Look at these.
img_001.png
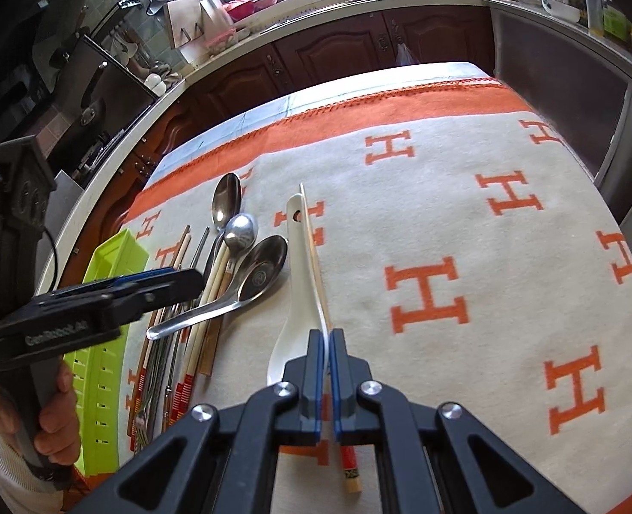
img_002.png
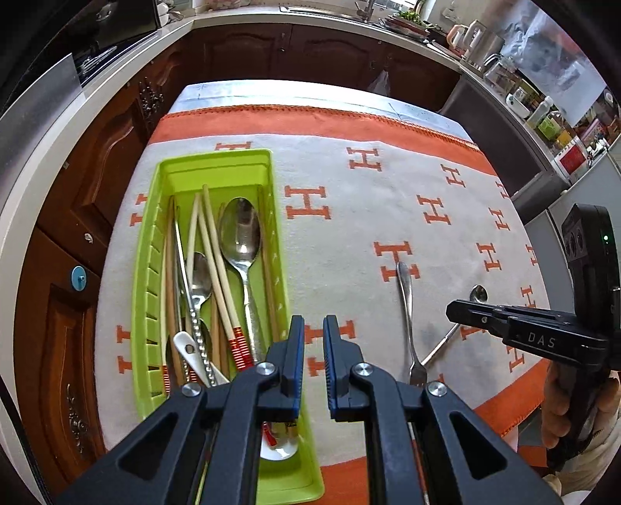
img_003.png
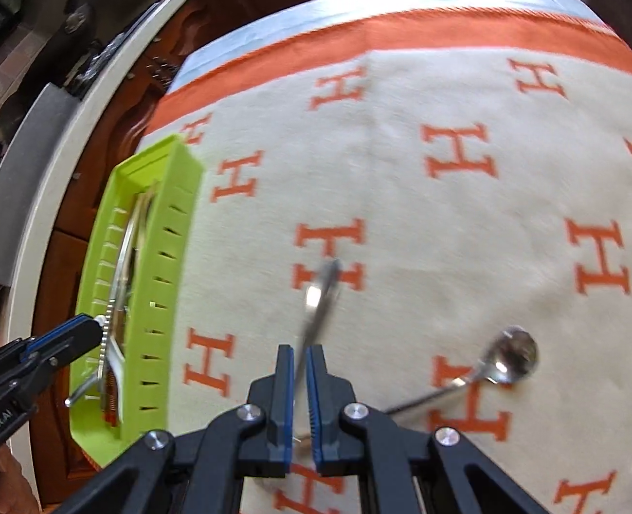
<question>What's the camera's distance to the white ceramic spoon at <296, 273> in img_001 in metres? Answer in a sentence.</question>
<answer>From the lens, the white ceramic spoon at <296, 273> in img_001 is about 0.148m away.</answer>
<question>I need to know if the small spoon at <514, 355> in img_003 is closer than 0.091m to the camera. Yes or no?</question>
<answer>no</answer>
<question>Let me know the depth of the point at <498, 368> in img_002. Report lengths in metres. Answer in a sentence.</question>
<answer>The camera is separated from the point at <498, 368> in img_002 by 0.209m.</answer>
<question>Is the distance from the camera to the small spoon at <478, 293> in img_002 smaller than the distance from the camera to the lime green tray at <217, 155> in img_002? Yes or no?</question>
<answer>no</answer>
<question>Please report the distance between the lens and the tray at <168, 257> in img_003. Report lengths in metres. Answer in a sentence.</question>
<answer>The depth at the tray at <168, 257> in img_003 is 0.219m.</answer>
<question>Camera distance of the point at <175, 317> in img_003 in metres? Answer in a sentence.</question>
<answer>The point at <175, 317> in img_003 has a depth from the camera of 0.221m.</answer>
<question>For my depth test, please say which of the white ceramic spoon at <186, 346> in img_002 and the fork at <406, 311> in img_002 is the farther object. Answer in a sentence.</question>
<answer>Between the white ceramic spoon at <186, 346> in img_002 and the fork at <406, 311> in img_002, the more distant from the lens is the fork.</answer>
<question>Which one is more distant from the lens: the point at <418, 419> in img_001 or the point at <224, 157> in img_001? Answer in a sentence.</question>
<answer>As for the point at <418, 419> in img_001 and the point at <224, 157> in img_001, the farther away is the point at <224, 157> in img_001.</answer>
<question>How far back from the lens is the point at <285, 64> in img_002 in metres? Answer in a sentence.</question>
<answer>The depth of the point at <285, 64> in img_002 is 0.659m.</answer>
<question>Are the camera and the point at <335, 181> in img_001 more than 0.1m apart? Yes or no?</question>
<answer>yes</answer>
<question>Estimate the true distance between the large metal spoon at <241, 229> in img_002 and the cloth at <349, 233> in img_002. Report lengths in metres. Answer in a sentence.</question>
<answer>Taking depth into account, the large metal spoon at <241, 229> in img_002 and the cloth at <349, 233> in img_002 are 0.111m apart.</answer>
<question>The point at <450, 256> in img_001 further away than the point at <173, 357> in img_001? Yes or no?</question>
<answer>no</answer>
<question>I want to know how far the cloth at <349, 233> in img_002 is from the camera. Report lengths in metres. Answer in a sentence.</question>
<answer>From the lens, the cloth at <349, 233> in img_002 is about 0.245m away.</answer>
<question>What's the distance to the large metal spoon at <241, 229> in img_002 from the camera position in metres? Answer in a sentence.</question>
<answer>The distance between the camera and the large metal spoon at <241, 229> in img_002 comes out to 0.198m.</answer>
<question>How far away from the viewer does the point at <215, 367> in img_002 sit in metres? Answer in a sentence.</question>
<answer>The camera is separated from the point at <215, 367> in img_002 by 0.150m.</answer>
